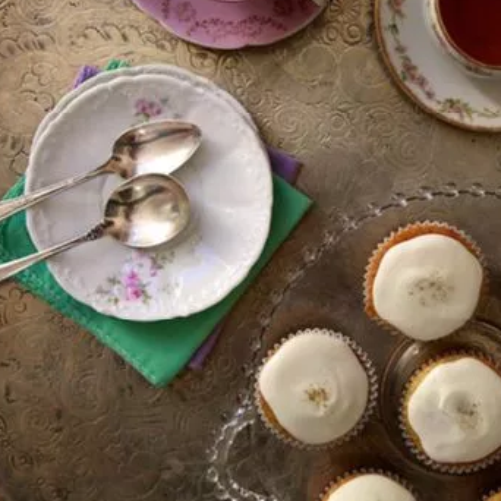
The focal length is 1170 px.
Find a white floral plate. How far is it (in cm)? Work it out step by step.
Pixel: (205, 179)
Edge pixels: (88, 88), (211, 305)
Size in the image = sqrt((211 - 88)**2 + (305 - 88)**2) = 249 px
Physical size ~ 13.4 cm
Depth = focal length * physical size / size in the image = 1170 * 13.4 / 249 = 63.0 cm
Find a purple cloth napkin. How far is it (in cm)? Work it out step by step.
Pixel: (279, 169)
Edge pixels: (100, 69), (211, 350)
Size in the image = sqrt((211 - 100)**2 + (350 - 69)**2) = 302 px
Physical size ~ 16.6 cm
Depth = focal length * physical size / size in the image = 1170 * 16.6 / 302 = 64.3 cm
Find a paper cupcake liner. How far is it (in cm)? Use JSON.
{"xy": [460, 466], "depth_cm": 63.3}
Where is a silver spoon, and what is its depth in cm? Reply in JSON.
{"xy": [120, 221], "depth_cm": 62.9}
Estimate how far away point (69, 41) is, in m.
0.65
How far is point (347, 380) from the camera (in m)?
0.63
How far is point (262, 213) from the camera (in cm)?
62.7
